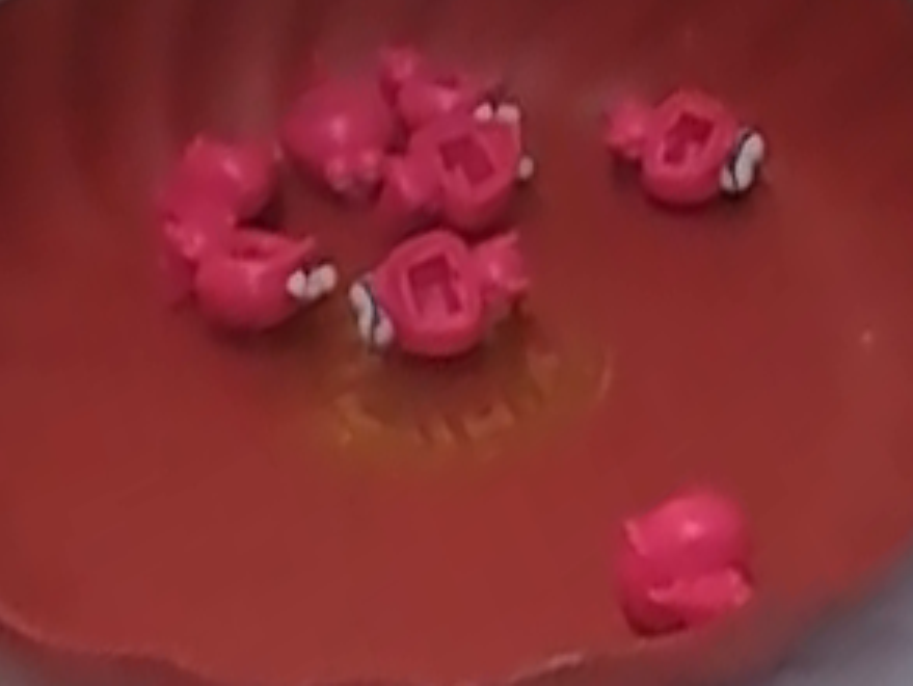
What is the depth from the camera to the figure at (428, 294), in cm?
42.1
